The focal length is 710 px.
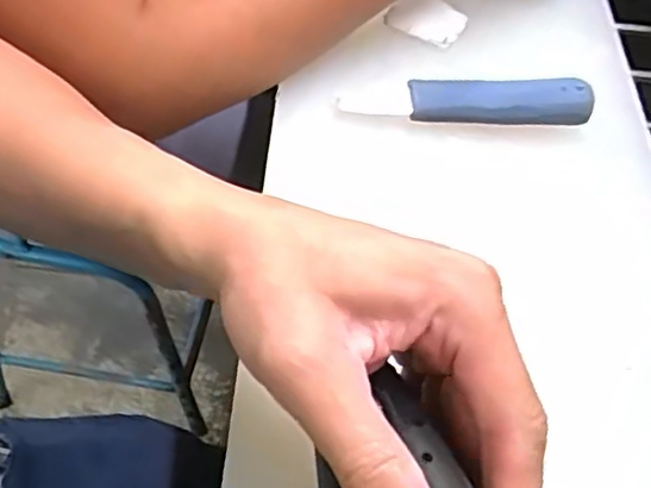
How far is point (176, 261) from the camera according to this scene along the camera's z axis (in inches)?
10.42

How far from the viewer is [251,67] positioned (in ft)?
1.40

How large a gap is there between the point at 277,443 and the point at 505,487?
0.425ft

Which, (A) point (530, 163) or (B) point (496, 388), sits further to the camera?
(A) point (530, 163)

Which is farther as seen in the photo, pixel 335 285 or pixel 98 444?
pixel 98 444

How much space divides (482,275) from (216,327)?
3.144ft

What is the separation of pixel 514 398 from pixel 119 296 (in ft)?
3.59

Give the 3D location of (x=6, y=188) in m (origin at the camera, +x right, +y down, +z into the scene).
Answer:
(-0.138, -0.024, 0.302)

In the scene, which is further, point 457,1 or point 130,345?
point 130,345

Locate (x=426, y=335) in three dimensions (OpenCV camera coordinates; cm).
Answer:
(3.2, 2.9, 22.5)

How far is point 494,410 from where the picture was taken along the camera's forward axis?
0.22 m

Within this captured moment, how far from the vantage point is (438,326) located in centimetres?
22.2

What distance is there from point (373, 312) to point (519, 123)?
26.4 centimetres

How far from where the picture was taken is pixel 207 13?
1.340 ft

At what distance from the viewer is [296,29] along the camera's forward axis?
0.42 meters

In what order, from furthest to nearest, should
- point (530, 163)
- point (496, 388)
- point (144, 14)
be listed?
point (530, 163) > point (144, 14) > point (496, 388)

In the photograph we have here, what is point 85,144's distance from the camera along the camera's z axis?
0.30 m

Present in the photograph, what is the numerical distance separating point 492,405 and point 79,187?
181mm

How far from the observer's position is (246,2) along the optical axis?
16.13 inches

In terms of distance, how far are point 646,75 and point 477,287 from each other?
0.47 m

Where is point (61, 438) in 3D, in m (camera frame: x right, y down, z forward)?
(-0.180, 0.132, 0.476)

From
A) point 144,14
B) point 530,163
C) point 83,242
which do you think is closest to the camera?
point 83,242

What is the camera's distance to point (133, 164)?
11.38 inches
